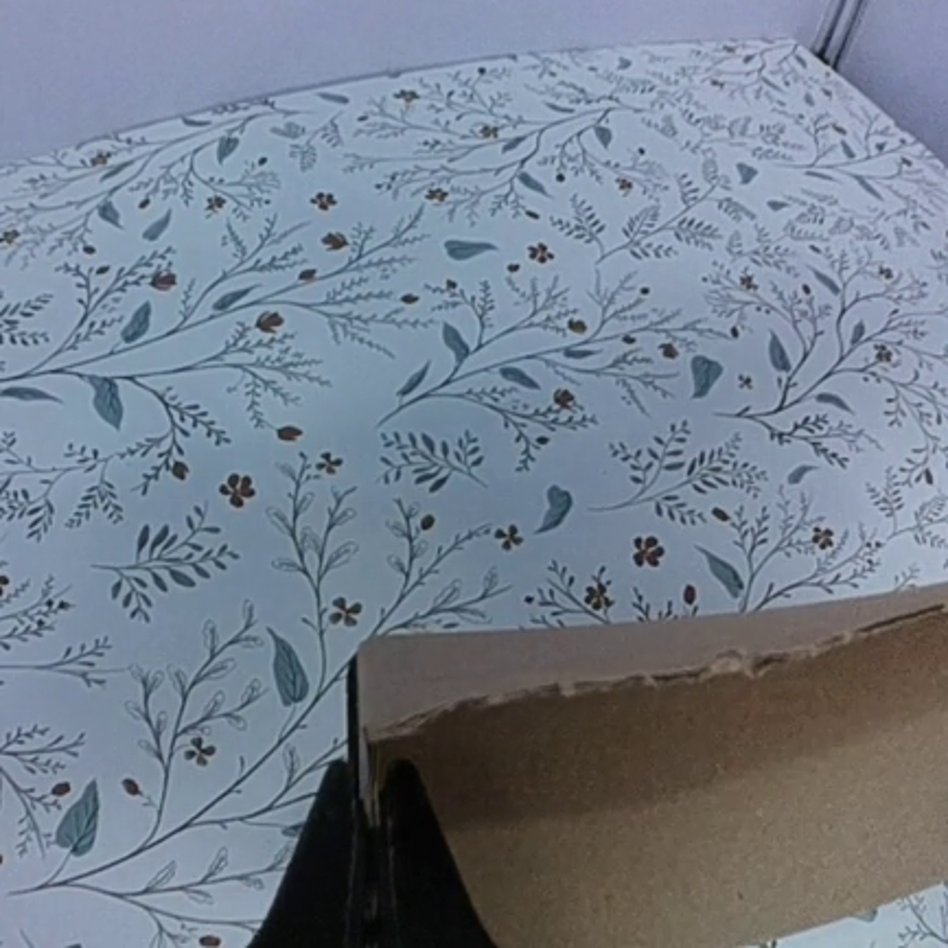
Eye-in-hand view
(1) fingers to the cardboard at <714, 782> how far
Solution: About 6 cm straight-line.
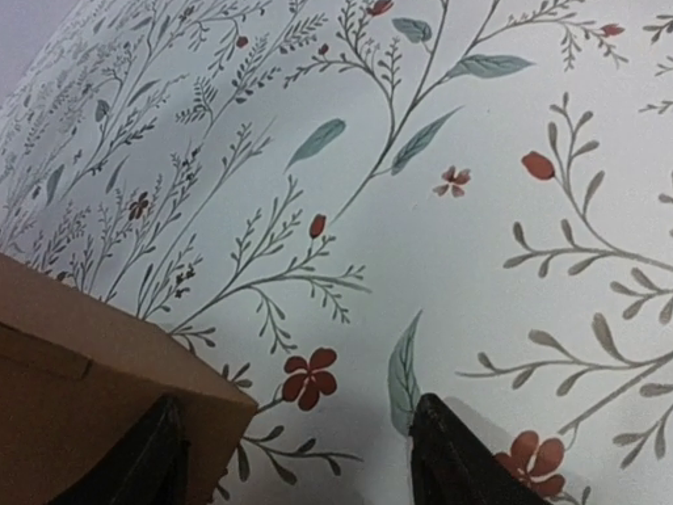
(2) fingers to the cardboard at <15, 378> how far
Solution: About 6 cm straight-line.
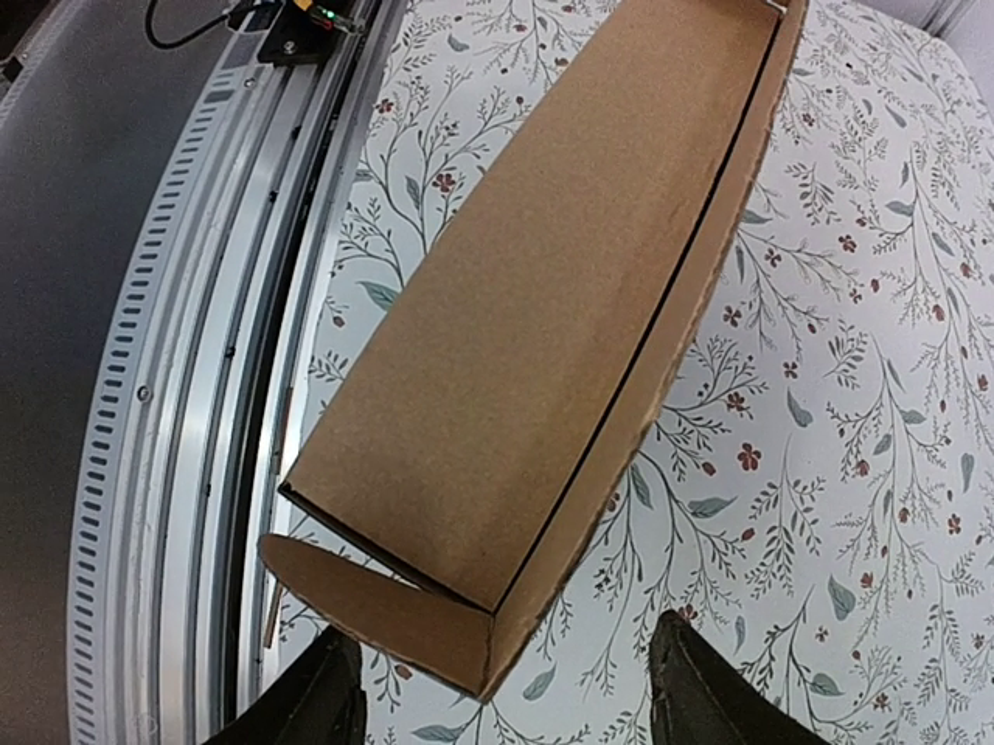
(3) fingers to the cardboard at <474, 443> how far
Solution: About 5 cm straight-line.
